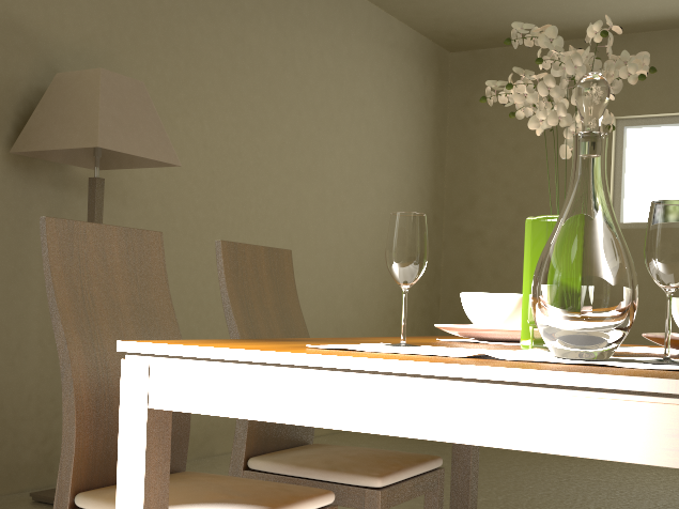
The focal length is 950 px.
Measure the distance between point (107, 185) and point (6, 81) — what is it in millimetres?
700

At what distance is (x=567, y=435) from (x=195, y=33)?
14.2ft

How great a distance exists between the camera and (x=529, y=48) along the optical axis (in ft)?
24.9

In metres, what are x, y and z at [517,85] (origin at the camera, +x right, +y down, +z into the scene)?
(0.32, -0.31, 1.75)

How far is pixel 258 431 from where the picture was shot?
7.88ft

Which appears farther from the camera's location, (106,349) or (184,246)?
(184,246)

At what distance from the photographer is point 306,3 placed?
6029 mm

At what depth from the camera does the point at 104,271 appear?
204 cm

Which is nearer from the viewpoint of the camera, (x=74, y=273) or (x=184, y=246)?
(x=74, y=273)

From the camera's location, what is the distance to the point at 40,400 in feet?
13.7

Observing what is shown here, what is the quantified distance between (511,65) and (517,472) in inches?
147

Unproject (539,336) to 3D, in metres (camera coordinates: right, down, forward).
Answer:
(0.36, 0.15, 1.72)

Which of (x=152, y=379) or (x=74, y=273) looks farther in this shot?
(x=74, y=273)

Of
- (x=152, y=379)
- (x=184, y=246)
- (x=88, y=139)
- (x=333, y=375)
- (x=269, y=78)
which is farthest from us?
(x=269, y=78)

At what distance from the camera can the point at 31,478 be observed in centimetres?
412

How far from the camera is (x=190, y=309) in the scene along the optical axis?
16.6 ft

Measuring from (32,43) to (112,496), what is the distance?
9.35 feet

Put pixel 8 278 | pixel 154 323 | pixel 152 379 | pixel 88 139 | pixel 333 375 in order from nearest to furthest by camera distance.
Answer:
pixel 333 375 < pixel 152 379 < pixel 154 323 < pixel 88 139 < pixel 8 278

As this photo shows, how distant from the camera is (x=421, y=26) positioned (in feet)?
23.8

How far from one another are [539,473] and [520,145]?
3241mm

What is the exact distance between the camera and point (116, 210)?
4.58 m

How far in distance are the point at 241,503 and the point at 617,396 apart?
888mm

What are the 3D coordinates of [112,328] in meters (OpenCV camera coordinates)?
(-0.48, 0.16, 2.00)
